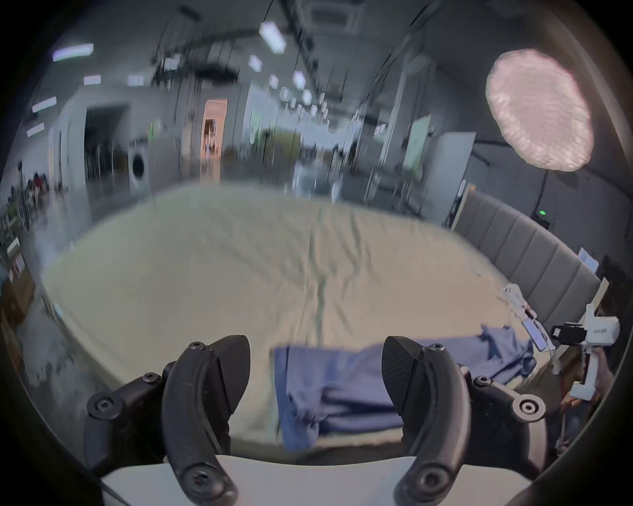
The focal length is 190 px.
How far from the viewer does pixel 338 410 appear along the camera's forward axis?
195 mm

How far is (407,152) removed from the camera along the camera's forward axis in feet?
12.715

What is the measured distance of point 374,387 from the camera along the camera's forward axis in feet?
0.755

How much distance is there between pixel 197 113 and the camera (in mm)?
4911

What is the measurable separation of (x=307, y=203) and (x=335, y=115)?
23.048 feet

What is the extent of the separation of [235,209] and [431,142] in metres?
4.366

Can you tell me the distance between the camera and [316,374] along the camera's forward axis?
0.241m

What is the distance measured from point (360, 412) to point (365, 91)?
8353 mm

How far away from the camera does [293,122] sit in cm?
600.3

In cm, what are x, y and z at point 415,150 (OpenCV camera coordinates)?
(222.3, -233.7, 346.5)

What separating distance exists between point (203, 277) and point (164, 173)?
253.4 cm

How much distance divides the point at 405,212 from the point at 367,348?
3777 mm

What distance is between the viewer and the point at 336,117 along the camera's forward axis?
231.80 inches

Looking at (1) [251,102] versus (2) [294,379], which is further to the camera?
(1) [251,102]

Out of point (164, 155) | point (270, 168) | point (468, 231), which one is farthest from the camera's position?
point (270, 168)

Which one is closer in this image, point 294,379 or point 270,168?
point 294,379

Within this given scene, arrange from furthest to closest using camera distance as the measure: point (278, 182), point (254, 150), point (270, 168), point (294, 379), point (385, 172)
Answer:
point (254, 150) > point (270, 168) > point (278, 182) > point (385, 172) > point (294, 379)

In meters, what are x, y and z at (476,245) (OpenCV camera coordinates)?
(1.044, -0.056, 0.940)

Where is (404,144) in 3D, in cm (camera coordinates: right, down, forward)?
(282.7, -355.6, 499.1)

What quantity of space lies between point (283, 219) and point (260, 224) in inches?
4.24

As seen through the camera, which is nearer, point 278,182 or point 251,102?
point 278,182

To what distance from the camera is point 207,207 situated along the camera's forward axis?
71.4 centimetres

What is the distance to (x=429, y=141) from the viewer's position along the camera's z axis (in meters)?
3.247
